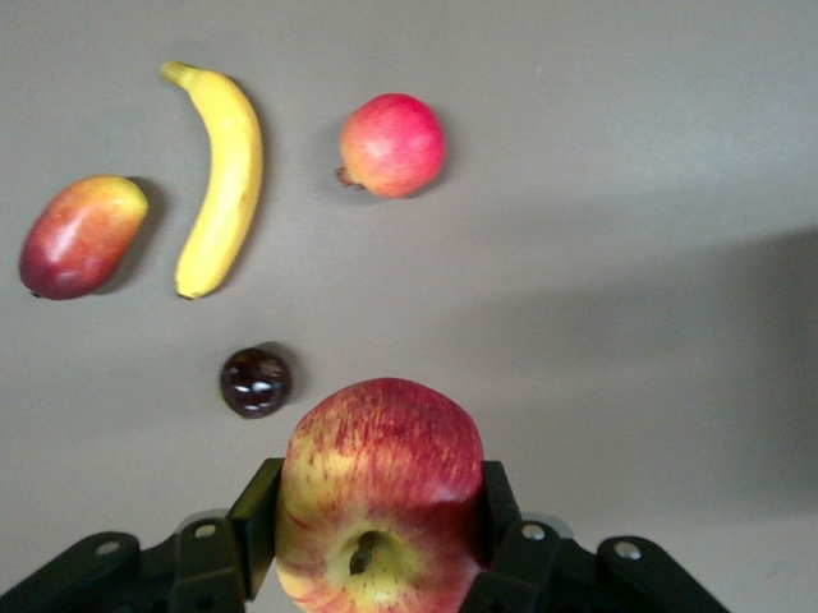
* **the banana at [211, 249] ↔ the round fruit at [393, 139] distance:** 17.2 centimeters
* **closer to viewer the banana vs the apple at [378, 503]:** the apple
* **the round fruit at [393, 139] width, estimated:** 7.7 centimeters
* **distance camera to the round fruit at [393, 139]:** 34.9 centimeters
